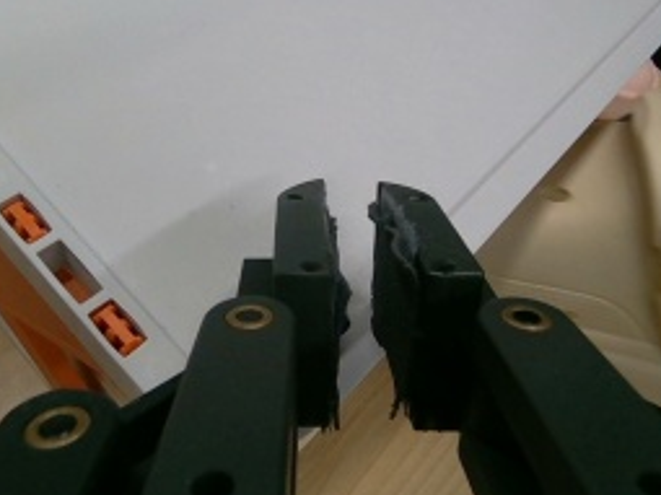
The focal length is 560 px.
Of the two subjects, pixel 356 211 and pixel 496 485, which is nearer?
pixel 496 485

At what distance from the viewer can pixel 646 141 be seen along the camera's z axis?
0.570ft

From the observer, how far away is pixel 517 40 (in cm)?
16.5

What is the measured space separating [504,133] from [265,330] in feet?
0.305

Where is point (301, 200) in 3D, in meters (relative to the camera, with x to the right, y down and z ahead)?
(-0.005, -0.008, 0.093)

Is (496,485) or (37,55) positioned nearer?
(496,485)

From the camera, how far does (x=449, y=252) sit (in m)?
0.080

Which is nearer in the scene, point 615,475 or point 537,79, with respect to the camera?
point 615,475

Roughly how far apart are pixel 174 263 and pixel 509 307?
0.051 metres

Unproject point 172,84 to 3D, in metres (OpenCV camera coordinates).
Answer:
(-0.032, -0.033, 0.110)

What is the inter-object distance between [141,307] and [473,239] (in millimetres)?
61

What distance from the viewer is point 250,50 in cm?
12.5

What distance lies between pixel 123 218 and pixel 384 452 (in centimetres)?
21.5

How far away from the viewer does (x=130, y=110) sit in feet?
0.335

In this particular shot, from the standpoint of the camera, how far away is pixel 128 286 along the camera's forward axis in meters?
0.087

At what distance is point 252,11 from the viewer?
0.134 m

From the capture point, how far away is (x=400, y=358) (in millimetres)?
83

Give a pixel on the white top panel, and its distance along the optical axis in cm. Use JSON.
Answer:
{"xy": [265, 81], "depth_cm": 12.1}
